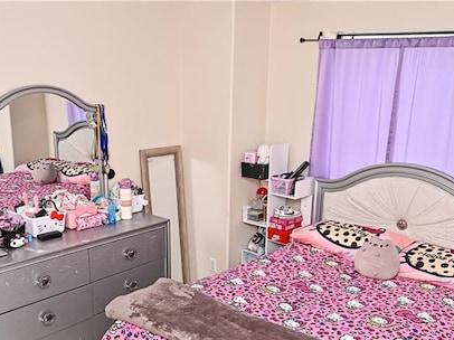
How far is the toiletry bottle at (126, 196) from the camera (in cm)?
344.3
